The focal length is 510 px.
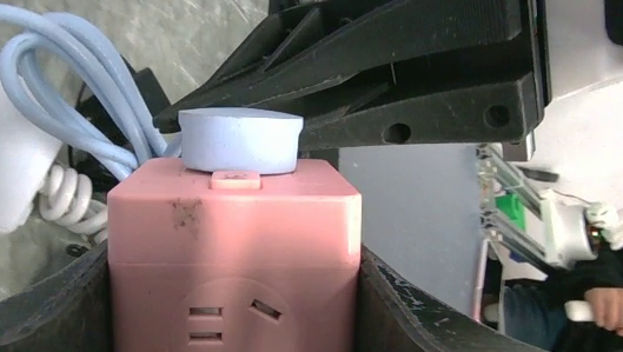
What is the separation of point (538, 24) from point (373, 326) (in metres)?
0.122

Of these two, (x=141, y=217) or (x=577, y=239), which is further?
(x=577, y=239)

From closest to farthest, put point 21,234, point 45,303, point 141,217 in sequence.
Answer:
1. point 45,303
2. point 141,217
3. point 21,234

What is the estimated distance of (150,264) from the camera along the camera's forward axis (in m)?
0.110

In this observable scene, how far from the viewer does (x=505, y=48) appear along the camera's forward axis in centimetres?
17.3

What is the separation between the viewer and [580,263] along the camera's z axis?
1045 mm

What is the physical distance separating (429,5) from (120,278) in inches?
4.80

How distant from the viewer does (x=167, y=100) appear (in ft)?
1.086

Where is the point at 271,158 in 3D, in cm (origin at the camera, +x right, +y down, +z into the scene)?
(-1.1, -0.4, 13.0)

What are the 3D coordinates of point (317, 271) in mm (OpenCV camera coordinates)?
(1, 22, 116)

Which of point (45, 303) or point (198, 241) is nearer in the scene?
point (45, 303)

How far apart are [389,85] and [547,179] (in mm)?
2411

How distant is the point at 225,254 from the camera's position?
4.41 inches

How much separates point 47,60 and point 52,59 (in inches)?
0.40

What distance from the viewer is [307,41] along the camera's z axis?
0.199m

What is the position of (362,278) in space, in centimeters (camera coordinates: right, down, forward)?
(1.1, 2.4, 11.8)

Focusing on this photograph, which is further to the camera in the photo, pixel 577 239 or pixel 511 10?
pixel 577 239

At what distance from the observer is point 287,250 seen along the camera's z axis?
0.374 feet

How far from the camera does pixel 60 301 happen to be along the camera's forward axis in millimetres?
90

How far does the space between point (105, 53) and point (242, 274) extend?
5.55 inches

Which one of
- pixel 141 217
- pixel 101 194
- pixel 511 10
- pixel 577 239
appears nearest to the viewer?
pixel 141 217

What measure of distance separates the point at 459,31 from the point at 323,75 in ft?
0.146

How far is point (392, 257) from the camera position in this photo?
1.906 ft
